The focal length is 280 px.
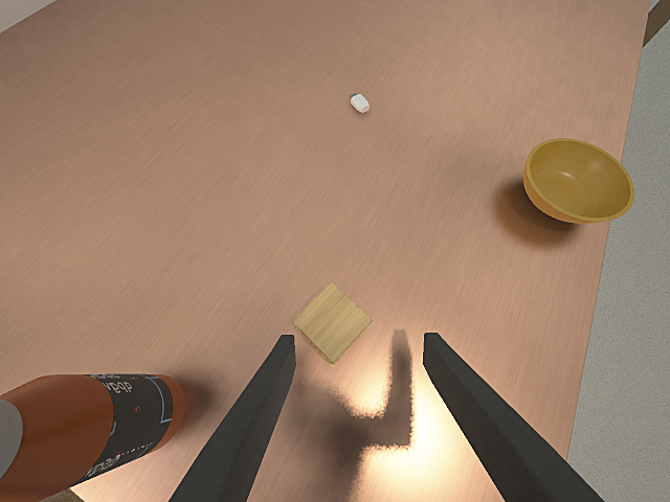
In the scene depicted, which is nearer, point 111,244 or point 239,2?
point 111,244

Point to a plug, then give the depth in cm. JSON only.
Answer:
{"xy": [359, 103], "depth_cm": 28.5}

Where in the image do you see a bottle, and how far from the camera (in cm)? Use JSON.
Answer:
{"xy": [81, 429], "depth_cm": 11.1}

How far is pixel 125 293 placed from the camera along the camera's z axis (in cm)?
21.5

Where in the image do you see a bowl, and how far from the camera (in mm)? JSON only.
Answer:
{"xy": [577, 182], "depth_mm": 249}

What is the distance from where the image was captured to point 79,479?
11.6 cm

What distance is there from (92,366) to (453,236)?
28.4 centimetres

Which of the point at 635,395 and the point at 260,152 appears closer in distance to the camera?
the point at 260,152

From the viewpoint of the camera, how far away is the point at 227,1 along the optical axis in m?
0.37

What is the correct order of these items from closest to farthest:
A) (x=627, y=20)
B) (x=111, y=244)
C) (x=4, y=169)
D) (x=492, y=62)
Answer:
(x=111, y=244) < (x=4, y=169) < (x=492, y=62) < (x=627, y=20)

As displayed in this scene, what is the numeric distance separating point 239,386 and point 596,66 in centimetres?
49.0

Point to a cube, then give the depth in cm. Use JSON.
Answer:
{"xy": [332, 322], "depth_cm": 17.1}

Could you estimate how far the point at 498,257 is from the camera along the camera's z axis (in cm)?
22.6

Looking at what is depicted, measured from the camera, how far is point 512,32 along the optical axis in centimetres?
34.6

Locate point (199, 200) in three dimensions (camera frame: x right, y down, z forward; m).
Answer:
(-0.120, -0.045, 0.249)

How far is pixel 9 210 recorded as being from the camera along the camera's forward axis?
24.5 centimetres

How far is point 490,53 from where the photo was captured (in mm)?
330

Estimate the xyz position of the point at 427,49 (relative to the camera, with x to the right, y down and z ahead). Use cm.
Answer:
(11.0, -23.9, 33.3)

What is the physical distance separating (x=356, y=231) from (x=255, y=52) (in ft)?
0.86

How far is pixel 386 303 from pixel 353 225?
0.233ft

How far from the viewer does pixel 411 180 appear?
25.7 cm
